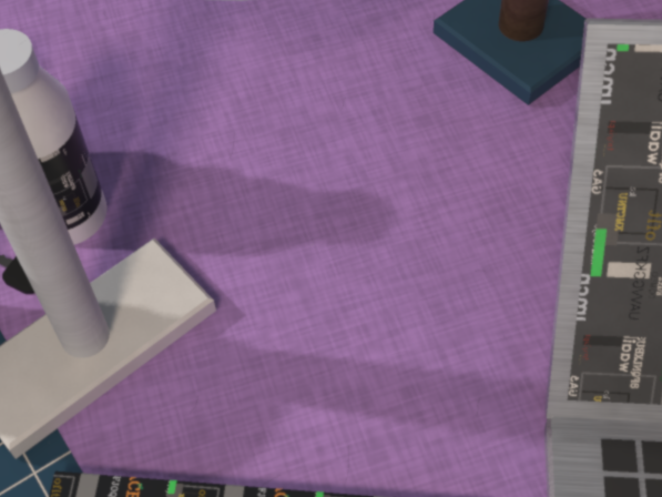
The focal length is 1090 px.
So how far away from us is the spot at pixel 558,424 in this picture? Answer in a sentence.

The spot at pixel 558,424 has a depth from the camera of 52.8 centimetres.

Can you tell how far the spot at pixel 599,92 is from the camera? Answer in a sentence.

In this image, the depth of the spot at pixel 599,92 is roughly 46.5 centimetres.

From where the camera stands, is the spot at pixel 625,9 or the spot at pixel 31,330 closer? Answer in a sentence.

Checking the spot at pixel 625,9 against the spot at pixel 31,330, the one with less depth is the spot at pixel 31,330.

How far do you reckon the spot at pixel 558,424 is from the spot at pixel 43,287? Answer in a sentence.

The estimated distance from the spot at pixel 43,287 to the spot at pixel 558,424 is 25.3 centimetres.

